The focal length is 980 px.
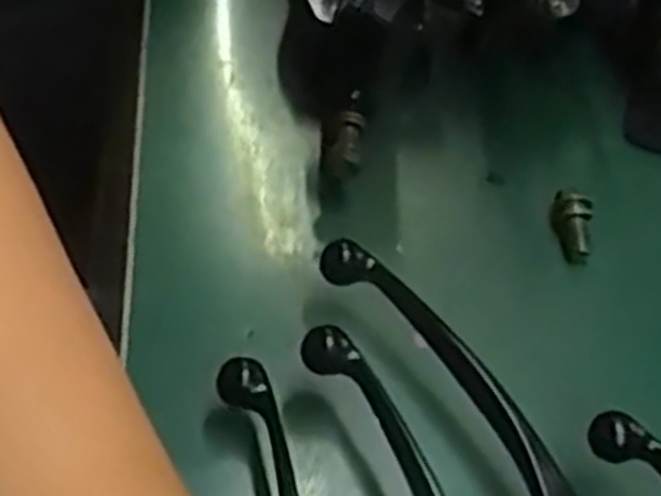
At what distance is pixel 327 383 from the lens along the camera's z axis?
1.068ft

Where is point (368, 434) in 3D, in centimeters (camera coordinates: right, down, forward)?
(1.2, 6.1, 31.9)

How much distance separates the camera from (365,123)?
14.96 inches

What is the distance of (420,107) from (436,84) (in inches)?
0.64

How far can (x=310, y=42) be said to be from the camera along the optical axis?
0.41 meters

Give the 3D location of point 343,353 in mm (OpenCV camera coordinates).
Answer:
(4, 33, 312)

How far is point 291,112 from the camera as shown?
0.42 m

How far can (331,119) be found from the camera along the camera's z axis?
1.252 ft

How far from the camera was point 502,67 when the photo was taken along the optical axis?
0.45m

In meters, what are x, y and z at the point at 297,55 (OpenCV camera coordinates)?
(-0.014, -0.083, 0.418)

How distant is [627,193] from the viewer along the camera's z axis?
418 mm

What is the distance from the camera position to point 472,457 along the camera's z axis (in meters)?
0.32

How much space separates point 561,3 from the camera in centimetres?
36.2

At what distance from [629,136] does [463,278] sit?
111mm
